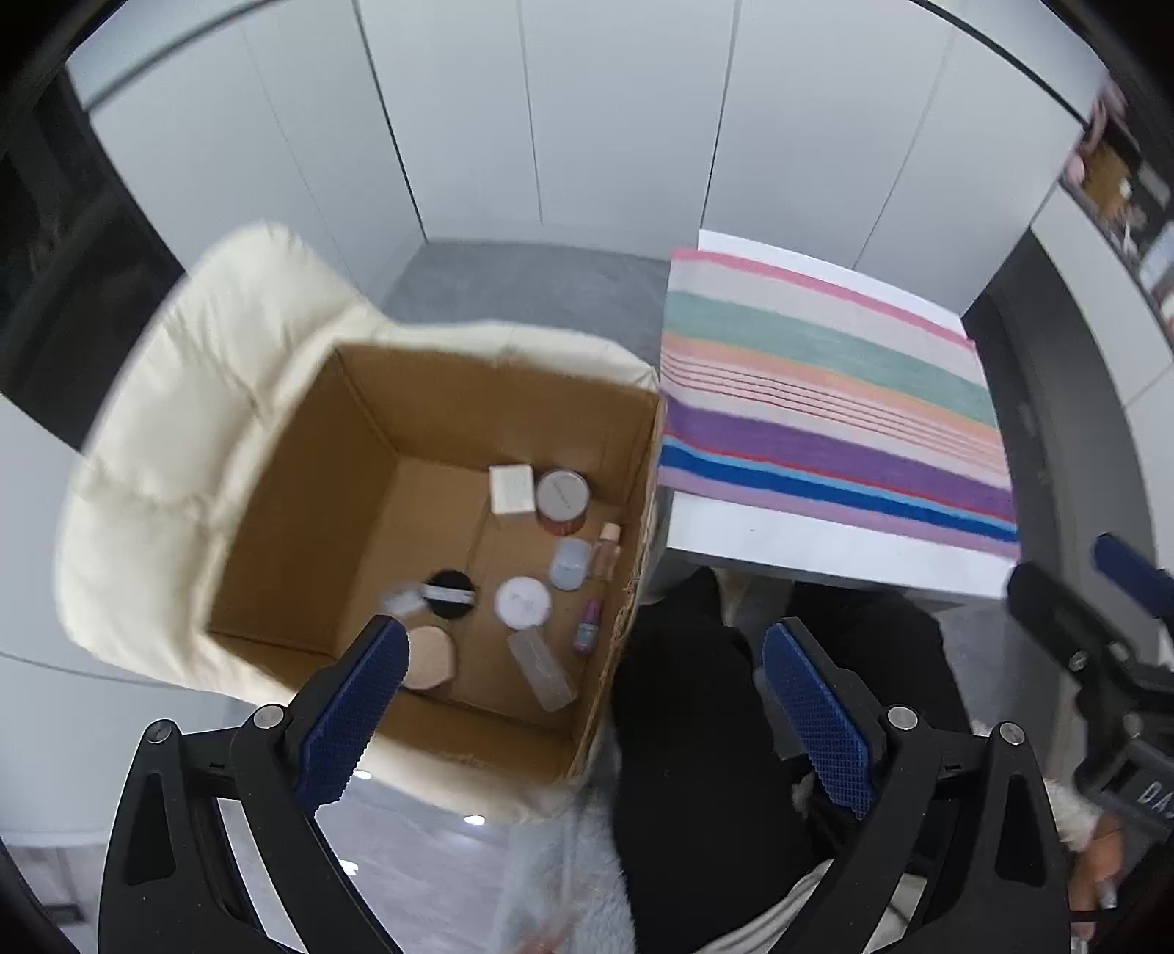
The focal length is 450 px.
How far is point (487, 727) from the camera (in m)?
0.353
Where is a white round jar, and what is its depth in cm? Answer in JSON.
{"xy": [521, 601], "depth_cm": 45.6}
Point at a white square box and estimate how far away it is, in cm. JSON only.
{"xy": [512, 489], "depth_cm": 46.0}
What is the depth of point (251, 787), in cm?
4.6
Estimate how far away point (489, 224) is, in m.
1.213
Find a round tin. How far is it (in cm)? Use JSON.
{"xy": [563, 496], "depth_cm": 45.3}
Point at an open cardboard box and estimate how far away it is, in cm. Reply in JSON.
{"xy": [315, 470], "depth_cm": 36.5}
